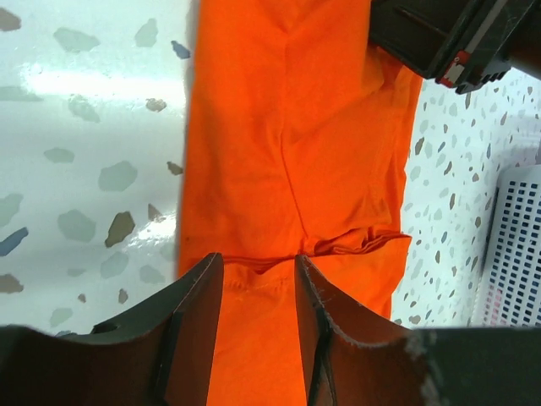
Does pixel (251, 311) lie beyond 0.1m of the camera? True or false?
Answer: True
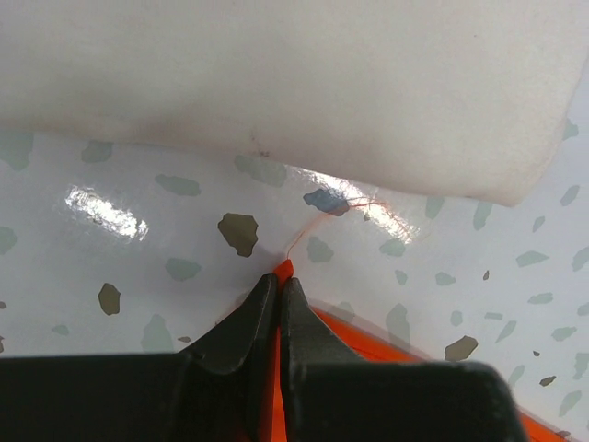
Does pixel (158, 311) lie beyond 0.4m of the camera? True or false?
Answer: False
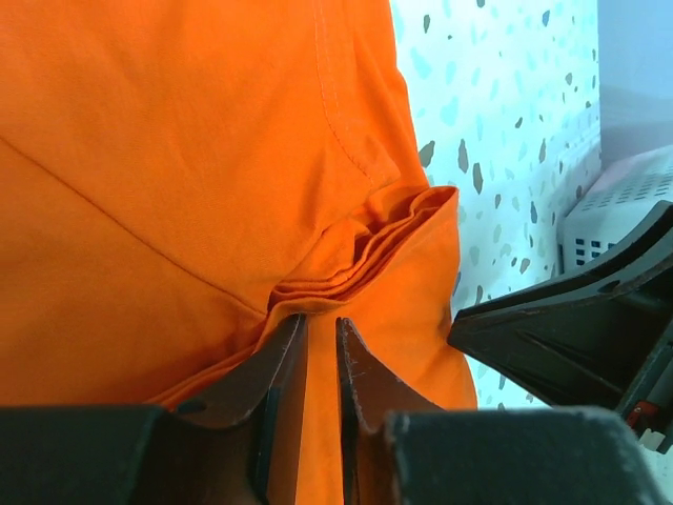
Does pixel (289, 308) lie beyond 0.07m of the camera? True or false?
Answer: True
